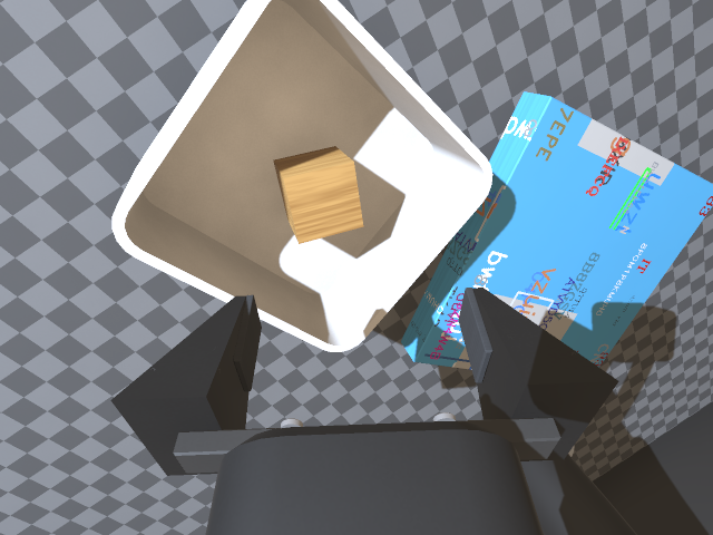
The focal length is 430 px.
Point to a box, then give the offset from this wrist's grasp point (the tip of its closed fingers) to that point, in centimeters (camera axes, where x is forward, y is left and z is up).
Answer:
[563, 234], offset (13.3, -13.1, 3.4)

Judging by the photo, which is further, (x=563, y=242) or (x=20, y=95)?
(x=563, y=242)

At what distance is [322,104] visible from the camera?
8.46 inches

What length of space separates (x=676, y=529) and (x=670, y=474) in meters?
0.06

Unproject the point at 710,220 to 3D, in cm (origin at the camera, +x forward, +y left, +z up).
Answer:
(35.0, -28.8, 3.9)

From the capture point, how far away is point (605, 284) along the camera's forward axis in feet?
1.02

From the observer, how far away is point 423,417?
1.164 feet

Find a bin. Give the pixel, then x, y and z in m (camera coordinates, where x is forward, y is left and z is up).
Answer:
[283,113], at (0.211, 0.036, 0.076)

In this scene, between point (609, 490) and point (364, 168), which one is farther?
point (609, 490)

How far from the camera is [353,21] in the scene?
0.15m

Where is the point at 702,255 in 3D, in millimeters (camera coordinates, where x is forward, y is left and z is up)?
(368, -296, 10)

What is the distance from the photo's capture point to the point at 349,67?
211mm

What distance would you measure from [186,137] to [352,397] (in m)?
0.21

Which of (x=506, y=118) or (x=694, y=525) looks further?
(x=694, y=525)

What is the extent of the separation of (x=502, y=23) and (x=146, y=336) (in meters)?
0.26

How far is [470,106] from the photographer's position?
0.24 meters

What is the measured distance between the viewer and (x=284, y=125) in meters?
0.21

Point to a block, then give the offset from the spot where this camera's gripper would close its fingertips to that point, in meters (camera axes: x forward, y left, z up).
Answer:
(320, 193), offset (0.058, 0.018, 0.048)

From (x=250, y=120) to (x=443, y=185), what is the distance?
4.11 inches

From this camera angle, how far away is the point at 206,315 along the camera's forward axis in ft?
0.83
